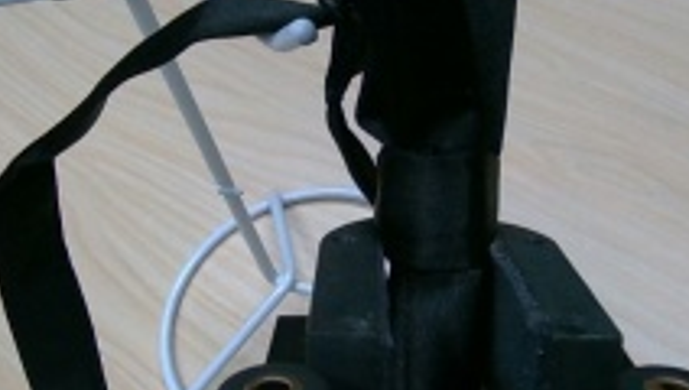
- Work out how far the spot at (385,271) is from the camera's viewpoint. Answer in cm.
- approx. 9.2 centimeters
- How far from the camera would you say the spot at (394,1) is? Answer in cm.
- approx. 8.1 centimeters
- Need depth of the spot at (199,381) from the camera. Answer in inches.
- approx. 11.5 inches
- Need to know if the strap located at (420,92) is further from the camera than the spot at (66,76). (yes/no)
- no
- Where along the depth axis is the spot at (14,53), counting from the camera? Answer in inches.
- approx. 19.0 inches
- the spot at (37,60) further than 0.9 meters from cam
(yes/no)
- no
